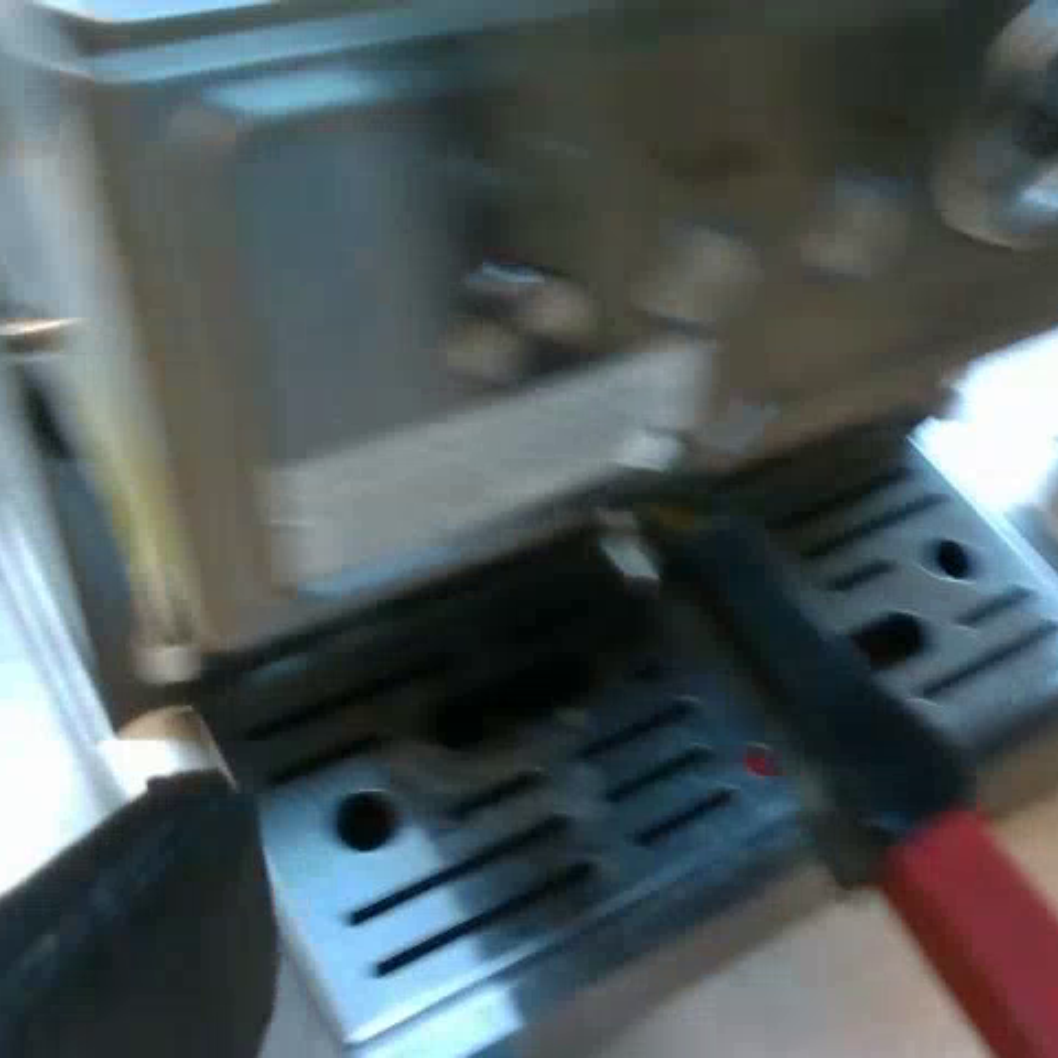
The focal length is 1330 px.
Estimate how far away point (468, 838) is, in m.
0.367
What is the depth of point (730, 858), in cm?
37.9
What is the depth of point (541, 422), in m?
0.193
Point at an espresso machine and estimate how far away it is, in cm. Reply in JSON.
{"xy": [353, 298], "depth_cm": 15.9}
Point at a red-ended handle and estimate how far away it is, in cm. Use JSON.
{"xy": [1015, 968], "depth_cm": 22.0}
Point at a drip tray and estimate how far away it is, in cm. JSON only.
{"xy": [514, 776], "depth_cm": 38.1}
